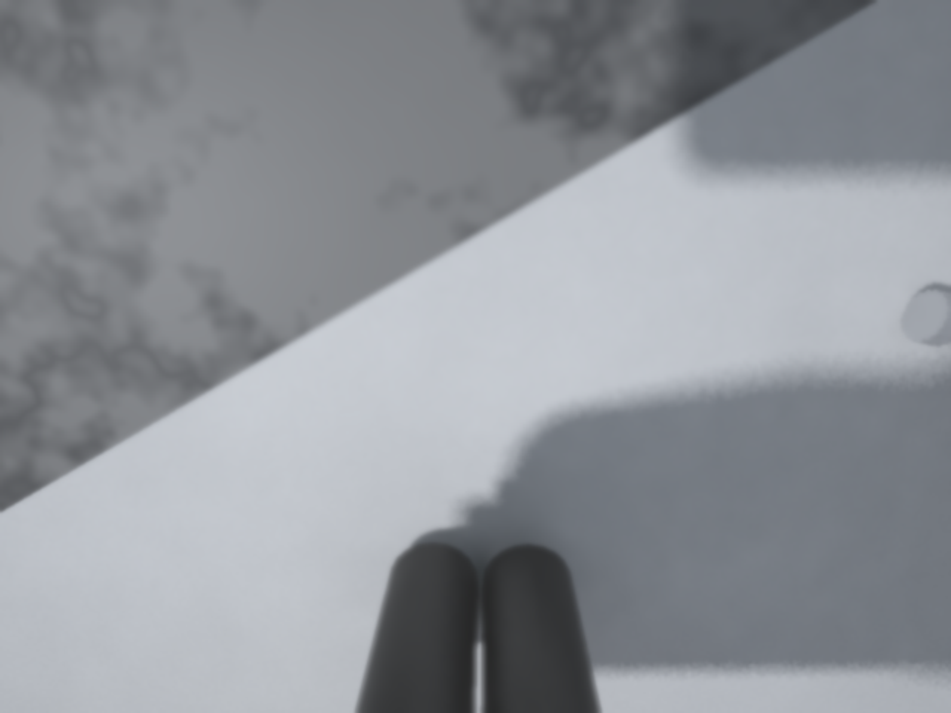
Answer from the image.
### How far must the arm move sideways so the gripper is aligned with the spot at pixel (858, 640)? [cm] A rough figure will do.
right by 7 centimetres

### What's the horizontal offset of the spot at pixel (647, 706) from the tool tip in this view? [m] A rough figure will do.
right by 0.03 metres

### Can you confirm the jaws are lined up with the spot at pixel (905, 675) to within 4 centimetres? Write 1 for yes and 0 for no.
0

